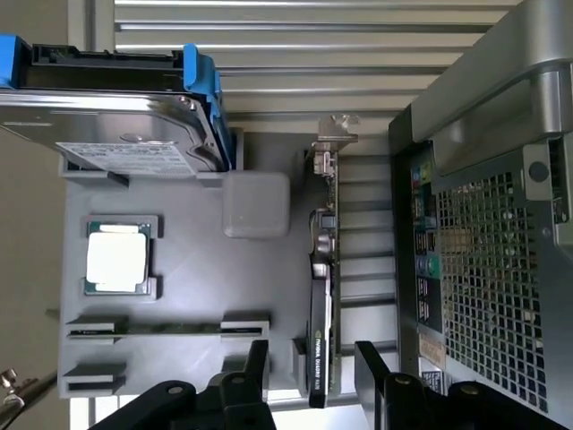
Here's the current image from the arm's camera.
When the slatted counter at (314, 55) and the PC case at (500, 269) are compared by distance to the camera, the closer is the PC case.
Comparing how far the point at (275, 67) and the point at (328, 138) are from the camera, the farther is the point at (275, 67).
Along the camera's viewing axis, the point at (128, 349) is 26.9 centimeters out.
In camera coordinates, the point at (385, 266) has a depth of 29.8 centimeters.
The camera sees the point at (534, 199) at a depth of 14.8 centimeters.
From the lens, the point at (440, 342) is about 24.4 centimeters away.
The distance from the camera to the point at (141, 204) comes out to 27.9 centimeters.
